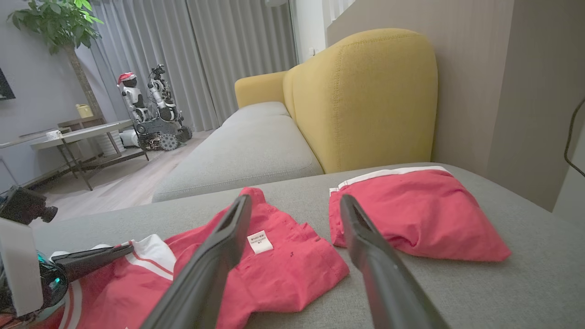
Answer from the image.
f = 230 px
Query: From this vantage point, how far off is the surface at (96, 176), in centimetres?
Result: roughly 220.7 cm
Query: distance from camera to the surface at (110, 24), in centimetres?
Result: roughly 302.4 cm
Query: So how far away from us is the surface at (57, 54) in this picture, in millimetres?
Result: roughly 2552 mm
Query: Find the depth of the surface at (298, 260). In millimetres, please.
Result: roughly 258 mm
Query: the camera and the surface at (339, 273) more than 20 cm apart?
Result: yes
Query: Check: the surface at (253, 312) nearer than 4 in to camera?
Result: no
